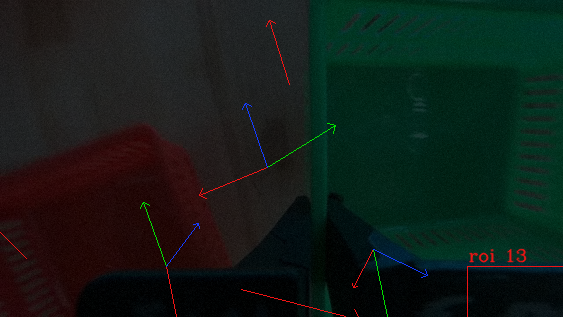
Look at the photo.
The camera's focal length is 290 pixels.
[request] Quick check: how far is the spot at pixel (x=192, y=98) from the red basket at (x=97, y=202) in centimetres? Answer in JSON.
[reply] {"value_cm": 9.7}
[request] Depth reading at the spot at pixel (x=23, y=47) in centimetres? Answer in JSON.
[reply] {"value_cm": 18.5}
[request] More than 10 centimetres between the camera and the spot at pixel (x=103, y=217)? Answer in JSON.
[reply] {"value": true}
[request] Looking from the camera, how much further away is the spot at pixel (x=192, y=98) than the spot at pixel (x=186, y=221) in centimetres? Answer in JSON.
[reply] {"value_cm": 4.5}
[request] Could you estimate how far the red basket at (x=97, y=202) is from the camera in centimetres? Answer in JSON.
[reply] {"value_cm": 19.1}
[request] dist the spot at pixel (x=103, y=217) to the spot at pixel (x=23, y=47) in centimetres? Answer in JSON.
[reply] {"value_cm": 12.3}
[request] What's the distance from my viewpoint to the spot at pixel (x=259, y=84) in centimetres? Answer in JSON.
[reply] {"value_cm": 17.6}
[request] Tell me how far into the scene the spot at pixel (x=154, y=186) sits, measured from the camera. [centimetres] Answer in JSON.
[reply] {"value_cm": 18.7}
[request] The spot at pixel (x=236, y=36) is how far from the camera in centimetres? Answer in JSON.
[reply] {"value_cm": 17.4}
